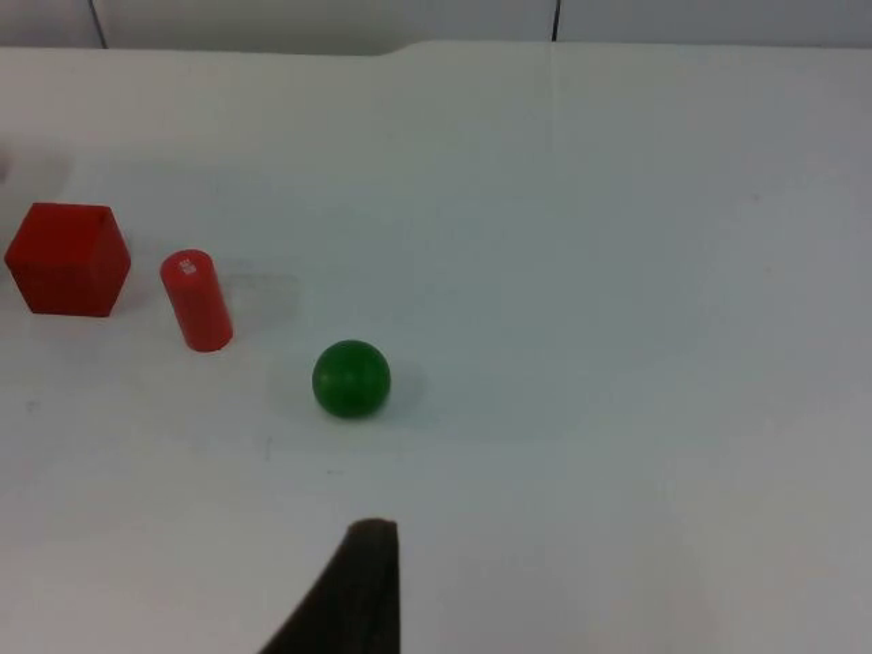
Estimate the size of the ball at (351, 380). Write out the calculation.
Physical span ~ 4.4 cm
Edges: (351, 339), (351, 418)
Span in the image = 418 - 339 = 79 px
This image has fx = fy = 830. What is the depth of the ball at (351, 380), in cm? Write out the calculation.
Distance from the camera = focal length * physical span / span in the image = 830 * 4.4 / 79 = 46.2 cm
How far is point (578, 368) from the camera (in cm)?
49.6
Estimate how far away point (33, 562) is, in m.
0.415
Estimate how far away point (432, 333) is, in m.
0.514
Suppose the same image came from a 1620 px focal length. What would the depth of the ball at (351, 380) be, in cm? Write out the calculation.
Distance from the camera = focal length * physical span / span in the image = 1620 * 4.4 / 79 = 90.2 cm
